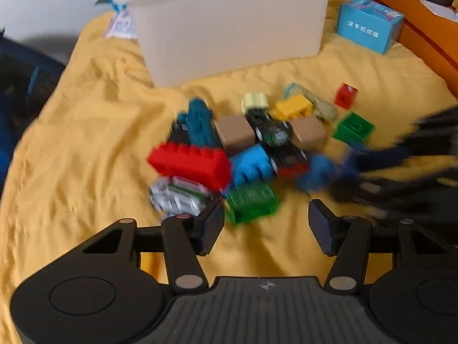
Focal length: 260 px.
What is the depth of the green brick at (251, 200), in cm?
20.2
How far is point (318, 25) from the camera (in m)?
0.322
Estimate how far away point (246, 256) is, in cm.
17.4
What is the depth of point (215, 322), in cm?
4.6
